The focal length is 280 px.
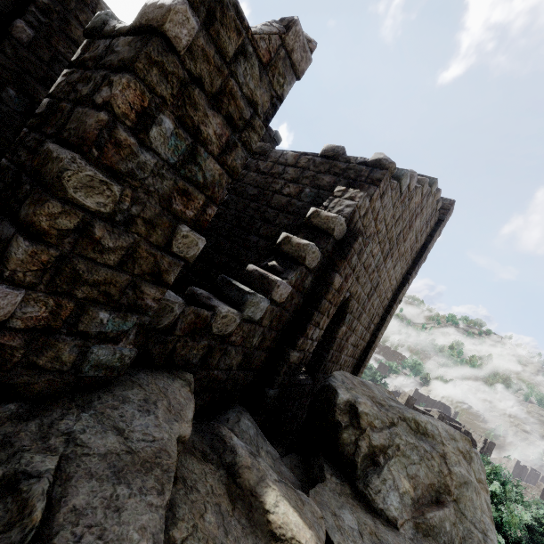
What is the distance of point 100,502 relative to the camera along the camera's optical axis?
179 centimetres

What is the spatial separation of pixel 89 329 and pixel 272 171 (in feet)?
24.9

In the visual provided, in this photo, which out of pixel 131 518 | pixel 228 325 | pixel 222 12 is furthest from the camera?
pixel 228 325

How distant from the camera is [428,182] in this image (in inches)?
453

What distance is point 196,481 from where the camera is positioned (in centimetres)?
287

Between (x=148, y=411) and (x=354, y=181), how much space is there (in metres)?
6.88

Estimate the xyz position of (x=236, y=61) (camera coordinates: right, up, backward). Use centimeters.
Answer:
(-31, 184, -250)

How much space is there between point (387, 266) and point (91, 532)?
1161 centimetres

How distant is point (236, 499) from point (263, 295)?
2.98m

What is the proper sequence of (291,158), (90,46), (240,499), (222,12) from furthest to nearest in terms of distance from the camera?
(291,158) → (240,499) → (90,46) → (222,12)

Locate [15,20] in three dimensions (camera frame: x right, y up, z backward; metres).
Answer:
(-4.26, 4.19, -4.73)

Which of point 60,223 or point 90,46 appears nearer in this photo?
point 60,223

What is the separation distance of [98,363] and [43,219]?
1384mm

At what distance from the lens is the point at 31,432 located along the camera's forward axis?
2037 mm

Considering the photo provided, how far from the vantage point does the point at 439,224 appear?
588 inches

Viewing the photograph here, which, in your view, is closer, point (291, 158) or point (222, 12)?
point (222, 12)

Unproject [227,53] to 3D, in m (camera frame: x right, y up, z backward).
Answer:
(-0.37, 1.84, -2.41)

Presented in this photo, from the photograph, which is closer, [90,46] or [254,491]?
[90,46]

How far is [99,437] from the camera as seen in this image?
223 centimetres

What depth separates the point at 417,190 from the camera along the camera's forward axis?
10057mm

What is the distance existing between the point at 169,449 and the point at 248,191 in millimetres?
7709

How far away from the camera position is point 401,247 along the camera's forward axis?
39.1 ft

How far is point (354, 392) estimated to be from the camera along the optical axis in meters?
6.53
